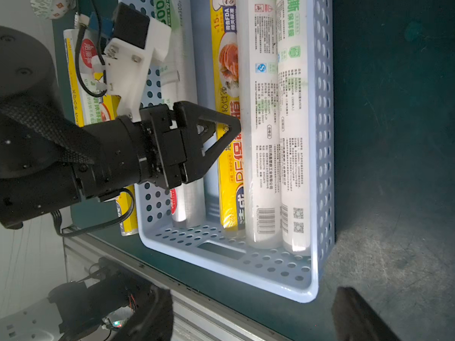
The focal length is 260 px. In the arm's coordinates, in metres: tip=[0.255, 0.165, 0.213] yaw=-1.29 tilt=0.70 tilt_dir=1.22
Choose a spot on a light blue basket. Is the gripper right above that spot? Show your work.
Light blue basket: at (284, 274)
Spot straight below the gripper: (365, 200)
Offset right in the image ≈ -0.057 m
Offset up in the image ≈ -0.062 m
Image right, in the arm's axes = (cos(yaw), sin(yaw)) = (cos(-1.29), sin(-1.29)) = (0.277, -0.961)
Image up, in the arm's axes = (-sin(yaw), cos(yaw)) = (0.961, 0.277)
Move = offset right * image right + offset up * image up = -0.057 * (0.277, -0.961) + (-0.062) * (0.961, 0.277) = (-0.075, 0.038) m
Target = tip + move = (0.255, 0.165) + (-0.075, 0.038) = (0.180, 0.203) m
Length of the move = sqrt((-0.075)^2 + 0.038^2) = 0.084 m
Lined up (within 0.02 m)? 0.084 >= 0.02, so no
